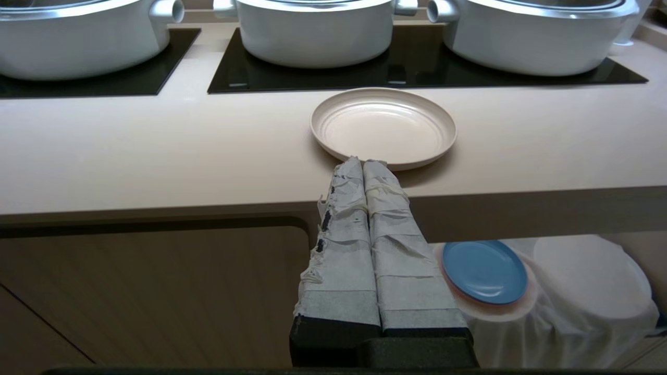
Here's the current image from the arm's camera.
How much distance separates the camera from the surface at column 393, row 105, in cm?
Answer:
Maybe 53.5 cm.
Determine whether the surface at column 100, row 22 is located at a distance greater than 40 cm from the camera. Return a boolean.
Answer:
true
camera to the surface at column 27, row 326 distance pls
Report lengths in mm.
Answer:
About 511 mm from the camera.
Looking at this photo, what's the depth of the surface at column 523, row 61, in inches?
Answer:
Estimated at 24.1 in.
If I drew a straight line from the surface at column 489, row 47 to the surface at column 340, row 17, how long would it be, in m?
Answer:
Around 0.288 m.
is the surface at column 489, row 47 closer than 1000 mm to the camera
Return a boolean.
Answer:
true
